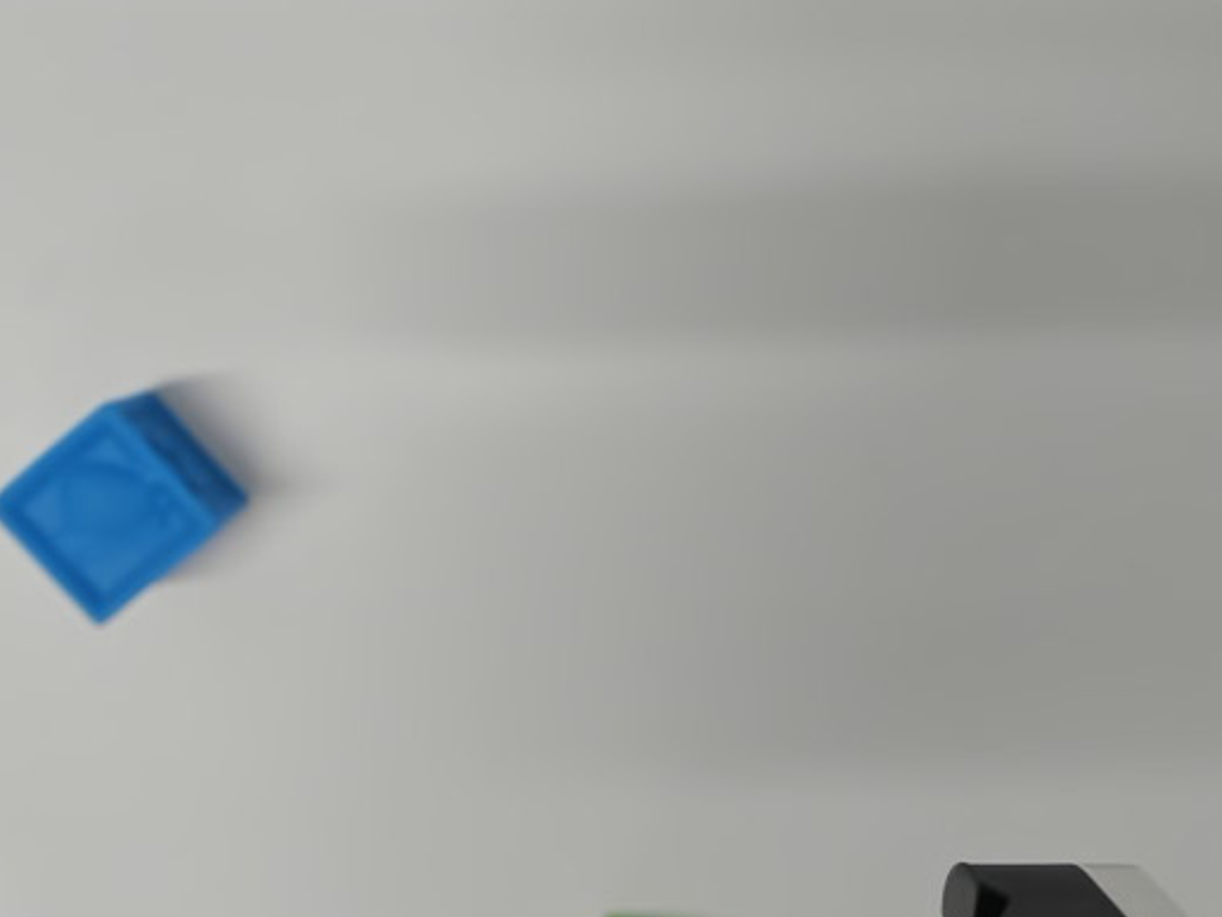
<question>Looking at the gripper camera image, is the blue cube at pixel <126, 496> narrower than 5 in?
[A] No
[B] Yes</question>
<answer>B</answer>
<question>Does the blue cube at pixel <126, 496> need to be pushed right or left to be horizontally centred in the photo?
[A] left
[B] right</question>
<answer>B</answer>
